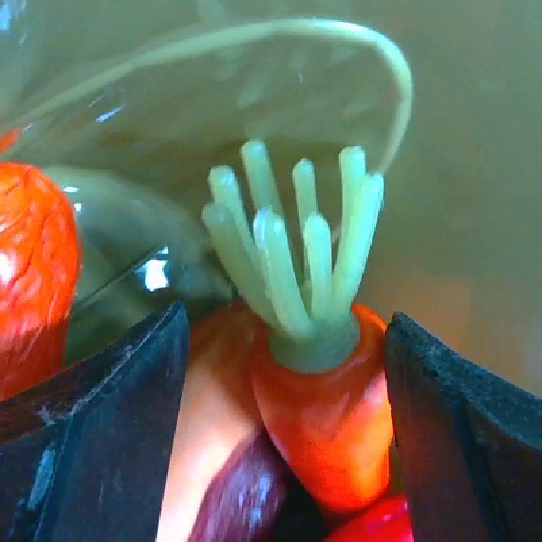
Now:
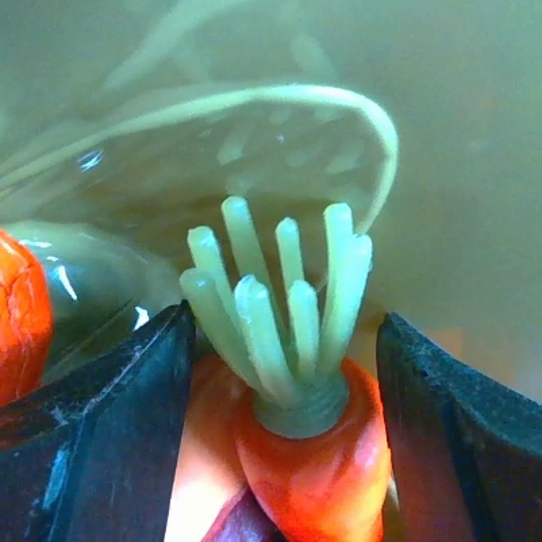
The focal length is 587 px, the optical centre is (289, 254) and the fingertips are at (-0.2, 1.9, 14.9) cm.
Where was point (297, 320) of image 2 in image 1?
[311, 254]
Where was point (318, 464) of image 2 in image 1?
[328, 400]
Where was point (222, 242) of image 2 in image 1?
[241, 184]
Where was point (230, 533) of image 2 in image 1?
[244, 469]
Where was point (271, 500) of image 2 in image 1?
[283, 435]
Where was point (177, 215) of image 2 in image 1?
[198, 163]
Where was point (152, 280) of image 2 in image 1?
[173, 229]
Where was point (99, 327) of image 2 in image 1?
[123, 272]
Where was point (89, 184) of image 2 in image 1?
[114, 124]
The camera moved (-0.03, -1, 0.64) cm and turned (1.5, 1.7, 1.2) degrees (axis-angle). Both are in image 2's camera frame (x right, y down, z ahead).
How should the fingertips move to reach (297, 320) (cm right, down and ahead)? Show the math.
Match in image 1: (311, 254)
Lens distortion: small
Corrected for the turn = (311, 254) rotated by (-1.5, -1.7, -1.2) degrees = (294, 269)
Parallax in y = 269 - 320 = -51 px
Pixels from centre = 269 - 254 = 15 px
Depth = (focal length · move down - pixels from centre · move ahead) / parallax = (587 · (-1) - 15 · 0.64) / (-51) = (-587 - 9.6) / (-51) = -596.6 / (-51) = 11.7 cm
Right of the camera = (x - centre x) · depth / focal length = (297 - 289) · 11.7 / 587 = 0.2 cm
Down from the camera = (y - centre y) · depth / focal length = (320 - 254) · 11.7 / 587 = 1.3 cm
Offset = (right, down, depth) - fingertips = (0.2, 1.3, 11.7) - (-0.2, 1.9, 14.9) = (0.4, -0.6, -3.2) cm
Between the fingers? no
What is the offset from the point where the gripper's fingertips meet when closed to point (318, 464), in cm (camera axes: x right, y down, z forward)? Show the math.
Match in image 1: (328, 400)
Lens distortion: small
Corrected for the turn = (328, 400) rotated by (-1.5, -1.7, -1.2) degrees = (314, 416)
Parallax in y = 416 - 464 = -48 px
Pixels from centre = 416 - 254 = 162 px
Depth = (focal length · move down - pixels from centre · move ahead) / parallax = (587 · (-1) - 162 · 0.64) / (-48) = (-587 - 103.68) / (-48) = -690.68 / (-48) = 14.4 cm
Right of the camera = (x - centre x) · depth / focal length = (318 - 289) · 14.4 / 587 = 0.7 cm
Down from the camera = (y - centre y) · depth / focal length = (464 - 254) · 14.4 / 587 = 5.2 cm
Offset = (right, down, depth) - fingertips = (0.7, 5.2, 14.4) - (-0.2, 1.9, 14.9) = (0.9, 3.3, -0.5) cm
Between the fingers? maybe
